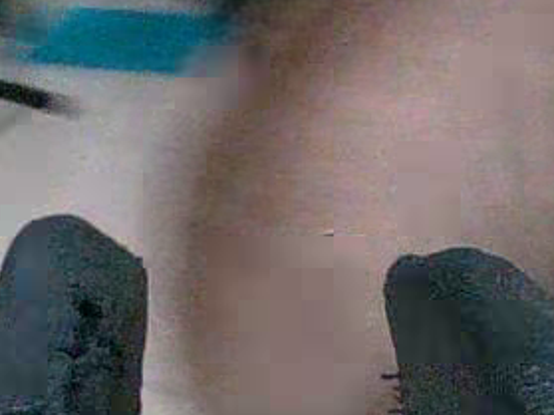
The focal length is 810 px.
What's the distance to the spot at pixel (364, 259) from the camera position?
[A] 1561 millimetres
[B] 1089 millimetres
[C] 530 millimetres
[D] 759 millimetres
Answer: C
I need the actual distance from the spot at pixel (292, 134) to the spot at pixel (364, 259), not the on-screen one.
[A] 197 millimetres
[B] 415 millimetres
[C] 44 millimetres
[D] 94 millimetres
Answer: D
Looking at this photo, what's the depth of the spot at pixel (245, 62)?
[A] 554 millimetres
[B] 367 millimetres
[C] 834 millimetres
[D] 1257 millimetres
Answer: A
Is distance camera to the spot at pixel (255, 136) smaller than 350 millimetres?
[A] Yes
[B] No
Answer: B
